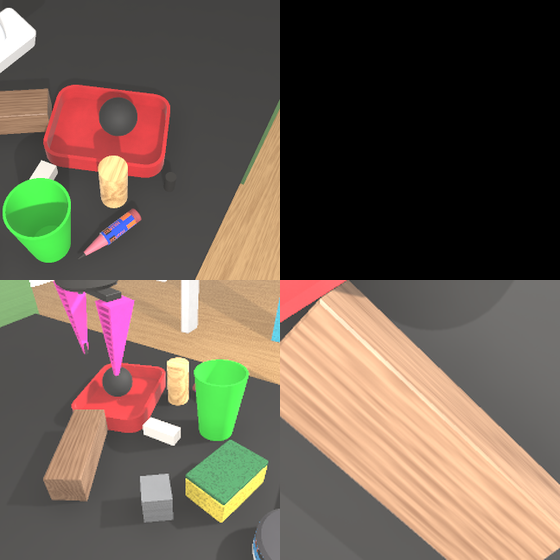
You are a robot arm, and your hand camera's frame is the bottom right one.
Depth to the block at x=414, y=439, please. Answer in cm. It's 22 cm away.
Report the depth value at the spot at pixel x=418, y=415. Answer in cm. The camera is 21 cm from the spot at pixel x=418, y=415.
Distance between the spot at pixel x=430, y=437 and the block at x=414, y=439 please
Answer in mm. They're about 7 mm apart.
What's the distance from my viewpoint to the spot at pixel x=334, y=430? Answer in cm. Around 22 cm.
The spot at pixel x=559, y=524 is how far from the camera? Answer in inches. I'd estimate 9 in.
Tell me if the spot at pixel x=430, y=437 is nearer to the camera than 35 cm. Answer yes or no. Yes.
